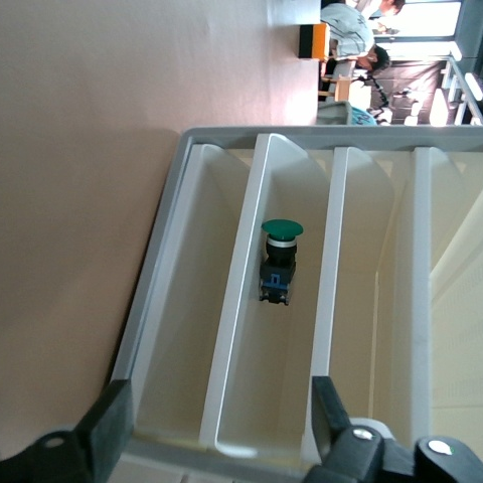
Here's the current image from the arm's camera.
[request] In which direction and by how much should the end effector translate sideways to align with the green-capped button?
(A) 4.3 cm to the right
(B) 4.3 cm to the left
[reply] (A) 4.3 cm to the right
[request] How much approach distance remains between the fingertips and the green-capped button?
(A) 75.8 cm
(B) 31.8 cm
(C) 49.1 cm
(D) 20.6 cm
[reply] (D) 20.6 cm
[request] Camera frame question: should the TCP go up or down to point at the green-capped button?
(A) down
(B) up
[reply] (B) up
